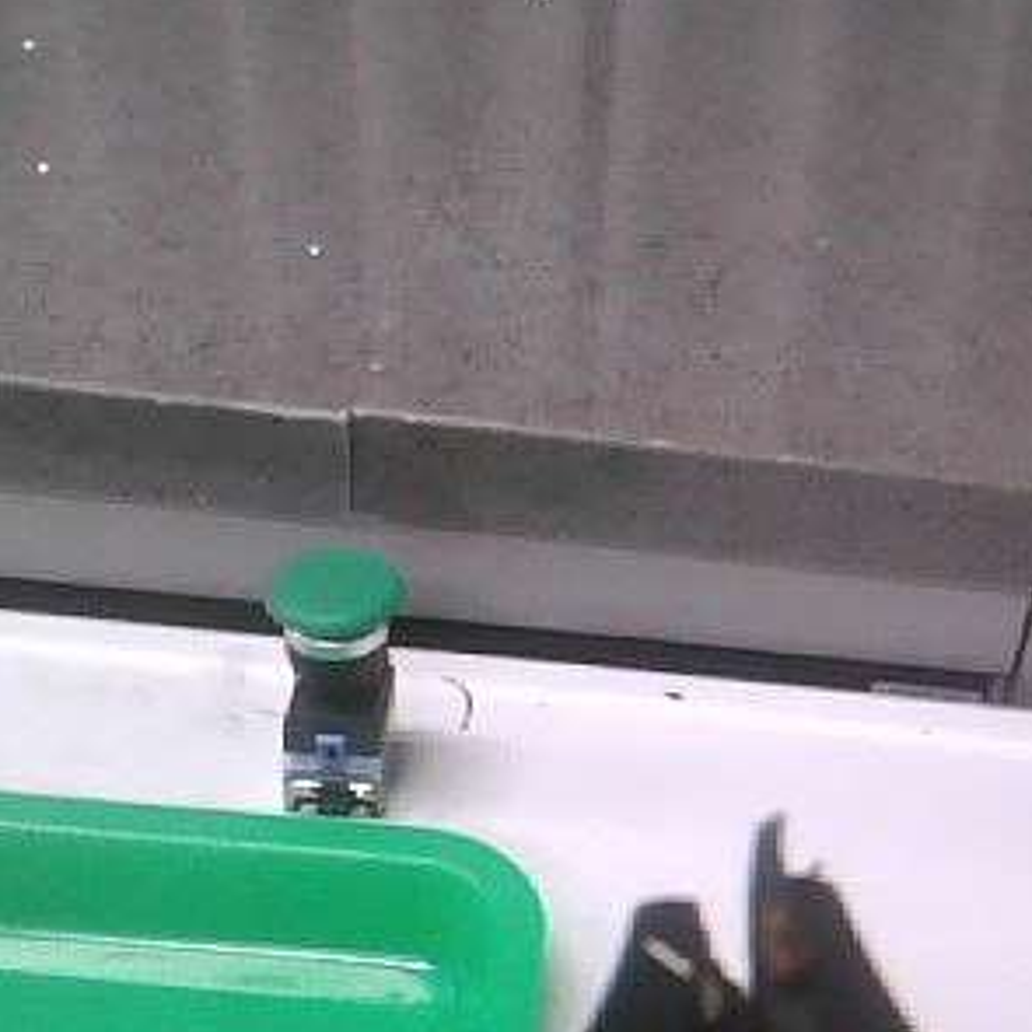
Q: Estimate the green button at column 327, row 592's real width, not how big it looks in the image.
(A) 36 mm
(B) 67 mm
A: A
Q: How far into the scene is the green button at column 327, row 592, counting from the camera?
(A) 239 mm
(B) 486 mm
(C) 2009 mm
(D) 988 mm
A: B
